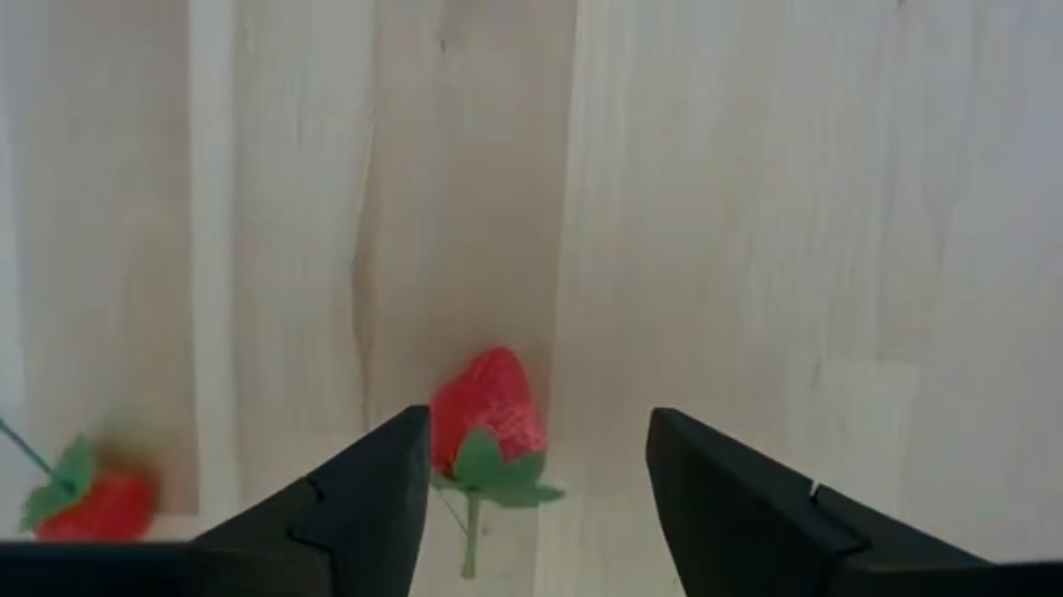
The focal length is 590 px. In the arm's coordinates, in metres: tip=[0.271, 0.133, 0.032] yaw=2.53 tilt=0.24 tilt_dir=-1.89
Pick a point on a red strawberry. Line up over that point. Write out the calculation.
Red strawberry: at (486, 406)
Spot straight below the gripper: (541, 384)
Gap right in the image ~ -0.013 m
Gap up in the image ~ -0.002 m
Image right, in the arm's axes = (cos(yaw), sin(yaw)) = (cos(2.53), sin(2.53)) = (-0.819, 0.574)
Image up, in the arm's axes = (-sin(yaw), cos(yaw)) = (-0.574, -0.819)
Move = gap right * image right + gap up * image up = -0.013 * (-0.819, 0.574) + (-0.002) * (-0.574, -0.819) = (0.012, -0.006) m
Target = tip + move = (0.271, 0.133) + (0.012, -0.006) = (0.283, 0.127) m
Length of the move = sqrt(0.012**2 + (-0.006)**2) = 0.013 m
Lined up to begin with (within 0.02 m)? 0.013 < 0.02, so yes
